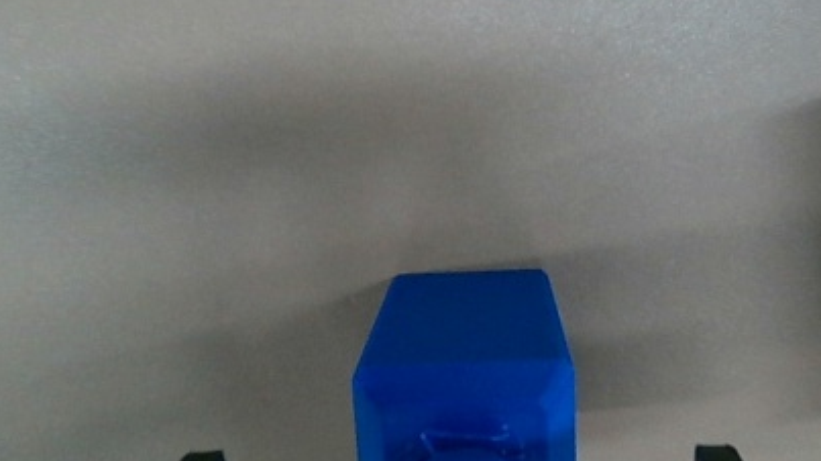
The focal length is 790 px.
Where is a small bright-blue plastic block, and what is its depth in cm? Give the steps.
Location: (465, 386)
Opposite edges: (356, 425), (574, 416)
Size in the image = sqrt((574 - 356)^2 + (425 - 416)^2) = 218 px
Real size: about 4.6 cm
Depth = focal length * real size / size in the image = 790 * 4.6 / 218 = 16.7 cm
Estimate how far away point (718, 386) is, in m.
0.238
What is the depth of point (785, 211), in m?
0.230
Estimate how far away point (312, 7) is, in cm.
21.7
